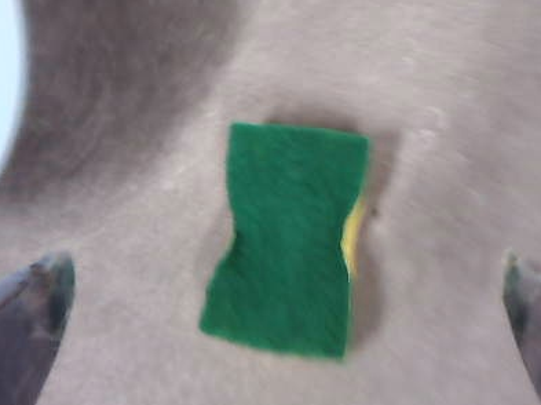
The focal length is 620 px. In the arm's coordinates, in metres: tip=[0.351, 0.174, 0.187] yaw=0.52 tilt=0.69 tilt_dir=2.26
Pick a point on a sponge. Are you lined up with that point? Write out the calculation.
Sponge: at (278, 291)
Spot straight below the gripper: (332, 306)
Offset right in the picture ≈ -0.023 m
Offset up in the picture ≈ 0.006 m
Picture right, in the arm's axes = (cos(yaw), sin(yaw)) = (cos(0.52), sin(0.52)) = (0.868, 0.497)
Picture up, in the arm's axes = (-sin(yaw), cos(yaw)) = (-0.497, 0.868)
Move = offset right × picture right + offset up × picture up = -0.023 × (0.868, 0.497) + 0.006 × (-0.497, 0.868) = (-0.023, -0.006) m
New position = tip + move = (0.351, 0.174) + (-0.023, -0.006) = (0.328, 0.168) m
Length of the move = √((-0.023)² + (-0.006)²) = 0.024 m
Lined up (within 0.02 m)? 0.024 ≥ 0.02, so no
